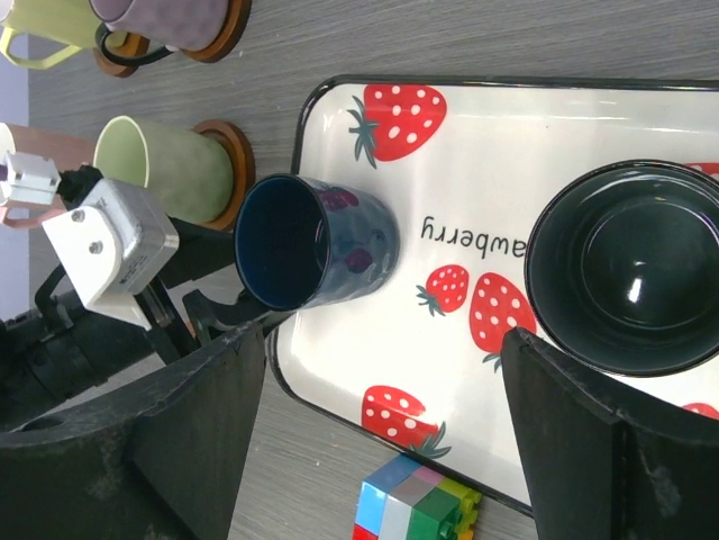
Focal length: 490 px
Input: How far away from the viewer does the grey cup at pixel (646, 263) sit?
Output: It's about 254 millimeters away.
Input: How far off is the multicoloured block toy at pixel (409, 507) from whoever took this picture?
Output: That's 296 millimeters.
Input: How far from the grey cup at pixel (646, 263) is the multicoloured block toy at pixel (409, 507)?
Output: Close to 200 millimeters.
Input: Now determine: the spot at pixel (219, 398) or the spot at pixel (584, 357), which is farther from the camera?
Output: The spot at pixel (584, 357), by depth.
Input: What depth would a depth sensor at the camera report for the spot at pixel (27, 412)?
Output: 274 millimeters or so.
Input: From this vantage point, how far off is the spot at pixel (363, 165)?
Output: Around 380 millimeters.
